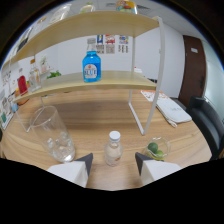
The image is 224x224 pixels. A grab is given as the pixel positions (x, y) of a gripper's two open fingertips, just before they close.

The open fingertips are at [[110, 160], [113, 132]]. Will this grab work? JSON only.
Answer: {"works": true}

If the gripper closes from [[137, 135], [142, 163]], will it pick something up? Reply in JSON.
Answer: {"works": false, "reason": "misses"}

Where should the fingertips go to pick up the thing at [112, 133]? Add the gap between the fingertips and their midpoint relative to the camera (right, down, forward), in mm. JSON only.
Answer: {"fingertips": [[94, 146], [133, 147]], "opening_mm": 72, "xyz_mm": [4, 63, 150]}

